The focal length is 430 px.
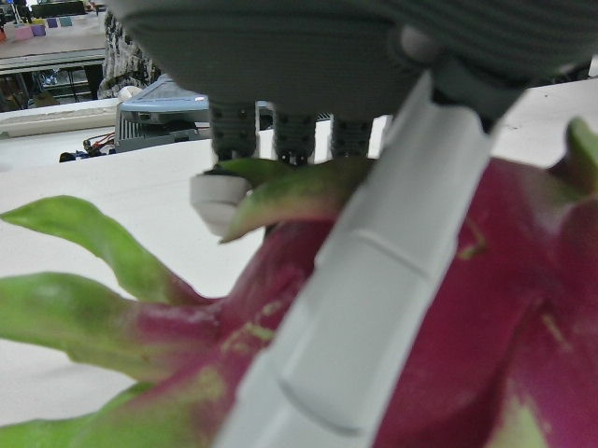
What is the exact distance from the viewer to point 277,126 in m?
0.138

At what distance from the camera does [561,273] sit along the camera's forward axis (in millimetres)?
79

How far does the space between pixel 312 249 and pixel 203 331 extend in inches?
1.36

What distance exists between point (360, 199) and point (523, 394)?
4.3 cm

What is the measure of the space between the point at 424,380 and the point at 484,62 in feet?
0.178

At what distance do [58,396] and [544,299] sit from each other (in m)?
0.229

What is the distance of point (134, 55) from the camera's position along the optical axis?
49.68 inches

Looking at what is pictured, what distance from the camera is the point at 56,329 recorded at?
10.3 cm

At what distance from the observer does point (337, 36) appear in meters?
0.074

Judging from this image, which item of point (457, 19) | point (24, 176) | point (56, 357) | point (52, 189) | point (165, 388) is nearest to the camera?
point (457, 19)

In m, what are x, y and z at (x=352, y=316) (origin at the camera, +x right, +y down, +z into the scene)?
(0.008, 0.014, 0.063)

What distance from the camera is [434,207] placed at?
6.7 cm

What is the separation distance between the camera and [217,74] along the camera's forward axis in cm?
8.3

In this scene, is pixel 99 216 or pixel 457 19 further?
pixel 99 216

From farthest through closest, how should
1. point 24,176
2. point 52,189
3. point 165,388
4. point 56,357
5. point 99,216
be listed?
point 24,176 → point 52,189 → point 56,357 → point 99,216 → point 165,388

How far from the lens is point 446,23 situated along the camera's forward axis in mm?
61

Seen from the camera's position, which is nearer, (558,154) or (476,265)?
(476,265)

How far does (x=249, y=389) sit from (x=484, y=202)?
2.15 inches

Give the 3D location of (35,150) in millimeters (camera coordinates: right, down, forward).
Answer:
(-479, -129, 780)

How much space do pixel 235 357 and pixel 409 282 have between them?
0.139 ft

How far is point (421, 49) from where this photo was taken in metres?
0.071

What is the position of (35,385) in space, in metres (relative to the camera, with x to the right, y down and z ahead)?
(-0.137, 0.085, 0.223)
